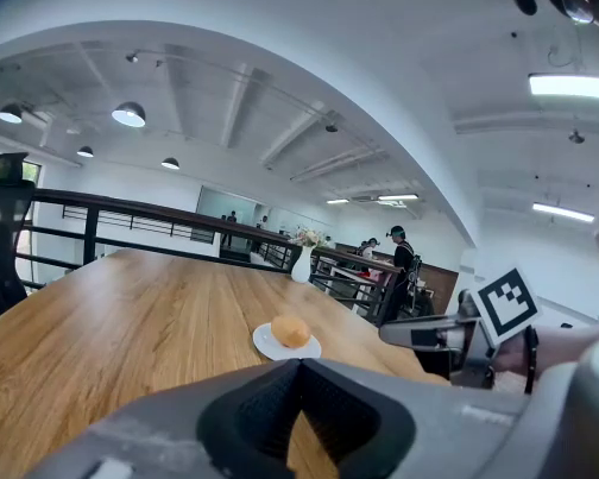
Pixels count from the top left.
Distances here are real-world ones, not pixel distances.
1. Quick check: how far is the spot at pixel (257, 125) from the spot at pixel (197, 263)? A rough figure will do.
The distance from the spot at pixel (257, 125) to the spot at pixel (197, 263) is 423 cm.
2. The spot at pixel (257, 125) — depth? A rough figure will do.
The spot at pixel (257, 125) sits 388 cm from the camera.
3. If I drew a straight line from the spot at pixel (282, 120) to the spot at pixel (191, 335), how long would it be? A rough figure will do.
The distance separating the spot at pixel (282, 120) and the spot at pixel (191, 335) is roughly 425 cm.
